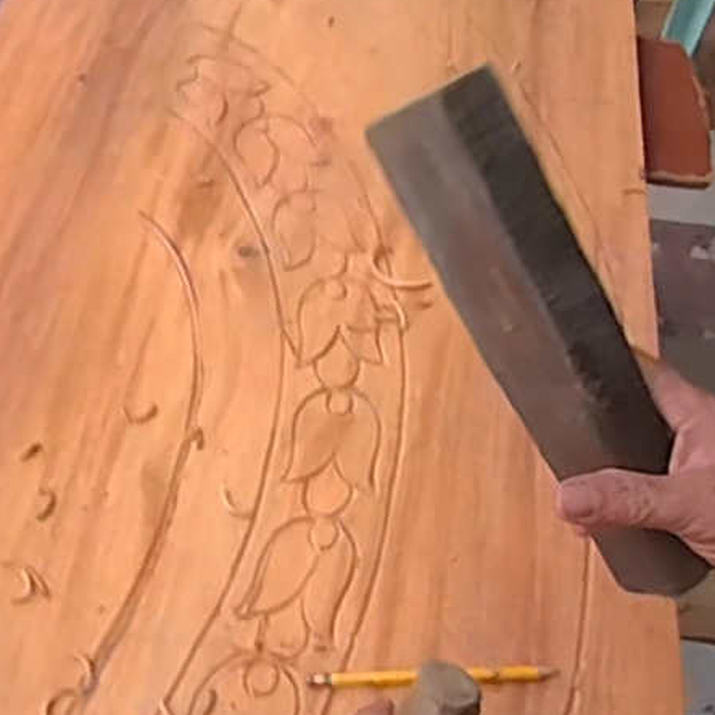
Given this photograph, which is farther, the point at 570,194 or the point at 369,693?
the point at 570,194

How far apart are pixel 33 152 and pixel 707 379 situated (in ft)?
4.71

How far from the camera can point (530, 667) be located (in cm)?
53.0

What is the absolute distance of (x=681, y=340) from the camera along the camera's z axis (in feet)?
5.99

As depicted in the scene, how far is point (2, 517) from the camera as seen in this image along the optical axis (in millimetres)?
594

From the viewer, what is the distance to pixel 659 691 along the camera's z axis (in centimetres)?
52.7

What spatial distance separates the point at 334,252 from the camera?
2.320ft

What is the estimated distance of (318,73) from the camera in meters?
0.81

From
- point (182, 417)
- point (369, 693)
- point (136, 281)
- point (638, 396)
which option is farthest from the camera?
point (136, 281)

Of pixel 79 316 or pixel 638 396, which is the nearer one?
pixel 638 396

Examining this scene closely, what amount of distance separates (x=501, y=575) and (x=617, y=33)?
0.54 meters

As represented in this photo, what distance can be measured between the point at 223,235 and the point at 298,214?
6.2cm

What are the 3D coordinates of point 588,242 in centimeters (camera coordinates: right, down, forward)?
(18.5, -9.2, 71.7)

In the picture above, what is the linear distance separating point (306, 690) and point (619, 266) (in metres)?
0.39

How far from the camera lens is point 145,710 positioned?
527 mm

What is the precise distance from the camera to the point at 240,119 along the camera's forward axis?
30.92 inches

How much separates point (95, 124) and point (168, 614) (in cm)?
43.2

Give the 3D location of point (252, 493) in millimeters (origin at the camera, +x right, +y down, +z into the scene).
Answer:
(-69, 90, 600)

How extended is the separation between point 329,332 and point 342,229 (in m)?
0.10

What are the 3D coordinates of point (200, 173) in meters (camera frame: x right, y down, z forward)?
(-0.127, -0.150, 0.752)

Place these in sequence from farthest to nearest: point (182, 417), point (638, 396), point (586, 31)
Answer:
1. point (586, 31)
2. point (182, 417)
3. point (638, 396)

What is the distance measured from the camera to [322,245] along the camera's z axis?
0.71 metres

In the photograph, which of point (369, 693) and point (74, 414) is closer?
point (369, 693)
